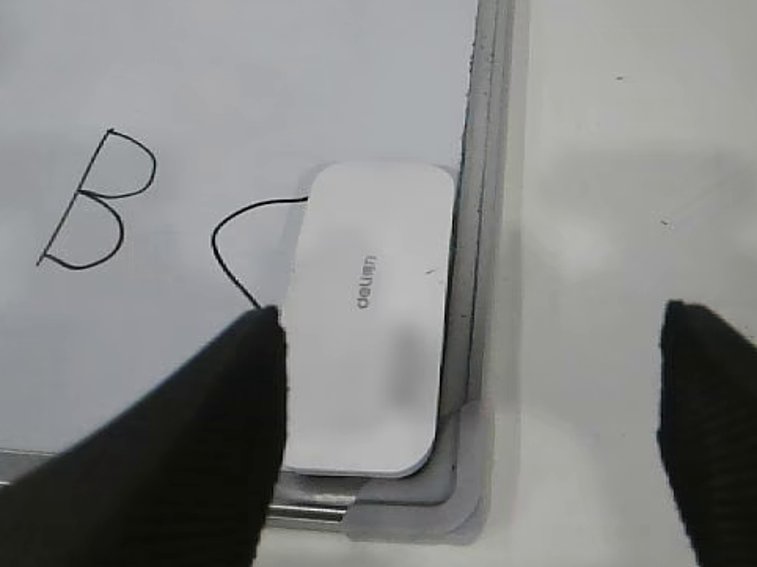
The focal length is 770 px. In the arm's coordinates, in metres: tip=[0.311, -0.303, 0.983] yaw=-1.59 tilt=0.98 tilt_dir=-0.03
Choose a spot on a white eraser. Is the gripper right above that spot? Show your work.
White eraser: pixel (371, 314)
Going straight down, the gripper lands at: (452, 535)
Gap right in the image ~ -0.031 m
Gap up in the image ~ 0.072 m
Image right, in the arm's axes = (cos(yaw), sin(yaw)) = (cos(-1.59), sin(-1.59)) = (-0.019, -1.000)
Image up, in the arm's axes = (-sin(yaw), cos(yaw)) = (1.000, -0.019)
Move = gap right * image right + gap up * image up = -0.031 * (-0.019, -1.000) + 0.072 * (1.000, -0.019) = (0.073, 0.030) m
Target = tip + move = (0.311, -0.303) + (0.073, 0.030) = (0.384, -0.273) m
Distance to move = sqrt(0.073**2 + 0.030**2) = 0.079 m
Lined up (within 0.02 m)? 0.079 >= 0.02, so no
